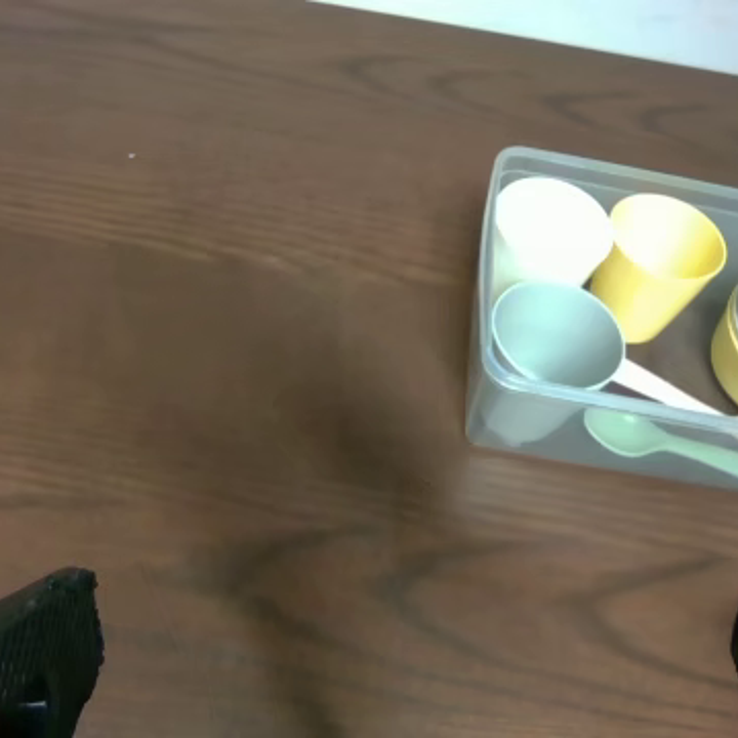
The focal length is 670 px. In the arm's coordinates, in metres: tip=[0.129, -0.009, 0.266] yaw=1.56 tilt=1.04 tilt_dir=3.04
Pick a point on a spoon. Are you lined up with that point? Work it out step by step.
Spoon: pixel (624, 431)
Spot straight below the gripper: below the image
Error right in the image ~ 0.157 m
Error up in the image ~ 0.151 m
Image right, in the arm's axes = (cos(yaw), sin(yaw)) = (cos(1.56), sin(1.56)) = (0.011, 1.000)
Image up, in the arm's axes = (-sin(yaw), cos(yaw)) = (-1.000, 0.011)
Move = error right * image right + error up * image up = 0.157 * (0.011, 1.000) + 0.151 * (-1.000, 0.011) = (-0.149, 0.159) m
Goal = tip + move = (0.129, -0.009) + (-0.149, 0.159) = (-0.020, 0.150) m
Distance to move = sqrt((-0.149)**2 + 0.159**2) = 0.218 m
Lined up (within 0.02 m)? 0.218 >= 0.02, so no
